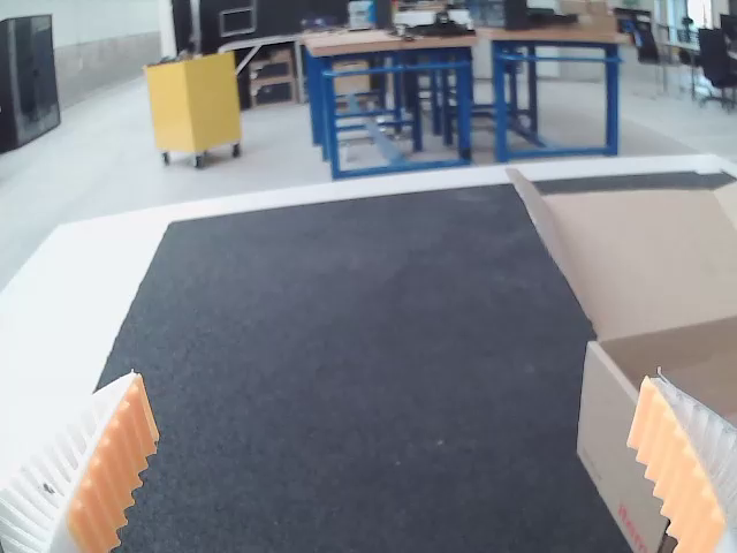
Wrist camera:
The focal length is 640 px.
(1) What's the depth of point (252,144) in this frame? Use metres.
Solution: roughly 5.18 m
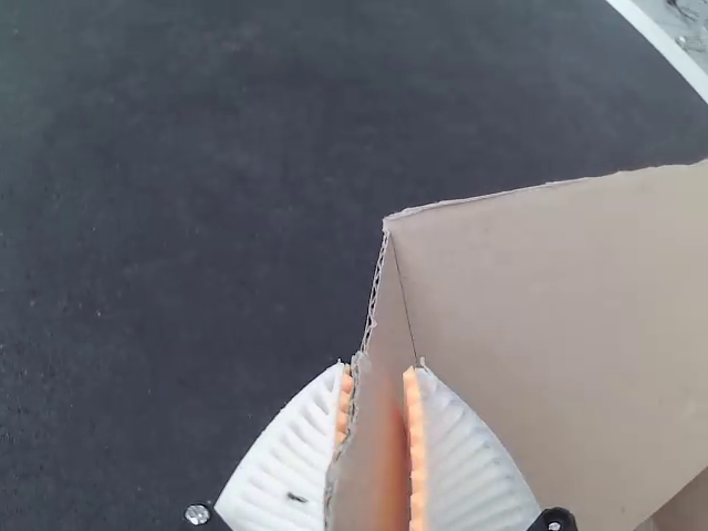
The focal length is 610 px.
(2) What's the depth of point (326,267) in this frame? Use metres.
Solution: roughly 0.32 m
